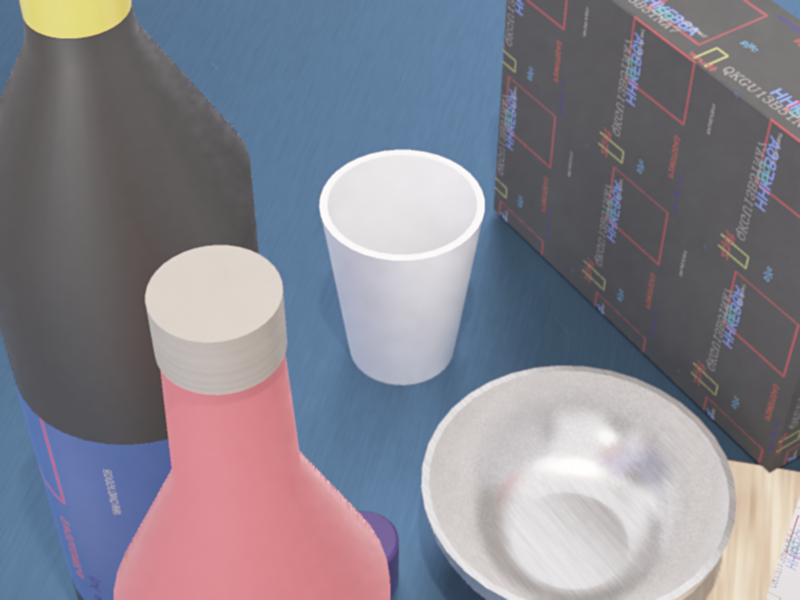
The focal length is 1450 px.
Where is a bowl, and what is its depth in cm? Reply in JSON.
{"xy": [577, 489], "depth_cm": 64.6}
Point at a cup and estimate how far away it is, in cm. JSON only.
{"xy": [402, 290], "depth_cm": 63.9}
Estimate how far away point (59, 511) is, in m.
0.525
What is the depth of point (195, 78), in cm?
86.7
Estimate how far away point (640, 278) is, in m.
0.684
